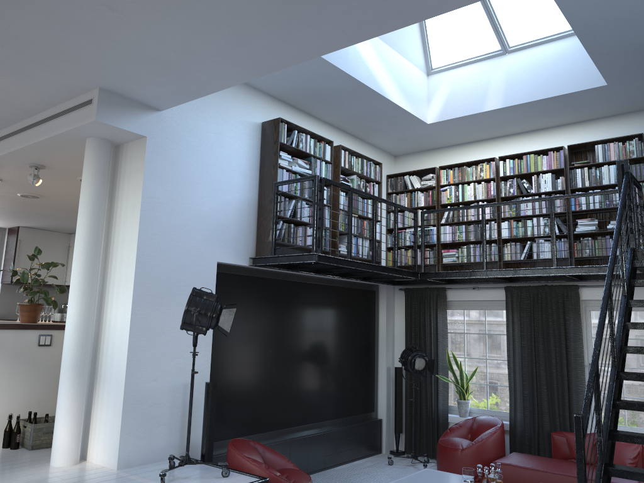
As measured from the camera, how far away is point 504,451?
6.79m

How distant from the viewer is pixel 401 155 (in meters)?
9.01

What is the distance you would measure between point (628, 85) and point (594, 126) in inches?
42.0

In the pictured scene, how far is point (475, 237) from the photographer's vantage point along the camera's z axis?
7730 millimetres

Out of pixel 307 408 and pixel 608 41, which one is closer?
pixel 608 41

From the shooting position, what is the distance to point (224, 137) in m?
6.13

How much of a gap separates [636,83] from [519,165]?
68.8 inches

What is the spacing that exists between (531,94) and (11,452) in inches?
268

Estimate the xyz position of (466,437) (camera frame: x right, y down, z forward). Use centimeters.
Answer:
(185, 280, 715)

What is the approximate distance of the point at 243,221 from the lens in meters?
6.24

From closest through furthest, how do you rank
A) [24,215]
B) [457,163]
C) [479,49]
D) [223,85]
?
[223,85], [479,49], [457,163], [24,215]

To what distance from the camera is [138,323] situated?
5077 mm

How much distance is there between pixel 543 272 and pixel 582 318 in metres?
1.17

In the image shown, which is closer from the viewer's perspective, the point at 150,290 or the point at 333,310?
the point at 150,290

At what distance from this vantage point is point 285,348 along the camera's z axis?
676 cm

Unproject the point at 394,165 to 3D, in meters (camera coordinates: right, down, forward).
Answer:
(1.18, -0.88, 9.03)

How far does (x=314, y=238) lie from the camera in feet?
18.9

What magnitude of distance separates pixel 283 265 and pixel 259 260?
51cm

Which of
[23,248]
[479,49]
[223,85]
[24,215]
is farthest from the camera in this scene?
[23,248]

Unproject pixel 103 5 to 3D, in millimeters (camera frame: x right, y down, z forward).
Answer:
(-1441, -1410, 3674)

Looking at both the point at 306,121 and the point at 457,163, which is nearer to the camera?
the point at 306,121

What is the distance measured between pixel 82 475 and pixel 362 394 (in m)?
4.22

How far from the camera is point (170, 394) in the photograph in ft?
17.3
